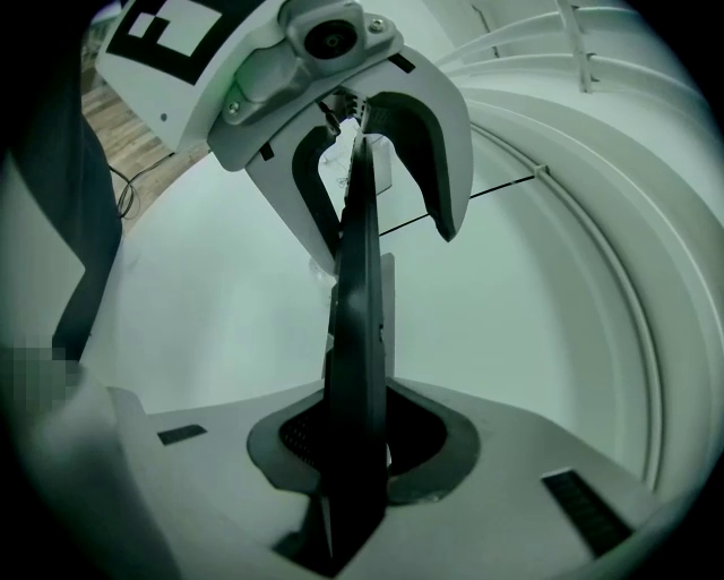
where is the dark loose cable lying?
the dark cable is on the wood-look floor at the left.
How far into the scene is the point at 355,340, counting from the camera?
I'd say 3.2 inches.
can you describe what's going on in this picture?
it's a fisheye view from a gripper, with a long, thin black object running up the middle between pale jaws with dark inner edges. a camera module and a black and white marker are at the top, and most of the background is a smooth white surface. a bit of wood-look floor and a dark cable show at the left.
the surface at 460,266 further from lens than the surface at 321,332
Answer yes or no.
yes
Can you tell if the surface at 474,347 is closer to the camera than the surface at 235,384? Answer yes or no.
no
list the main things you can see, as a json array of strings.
["gripper jaws", "long thin black object", "camera module", "black and white square marker", "white surface", "wood-look floor", "dark cable"]
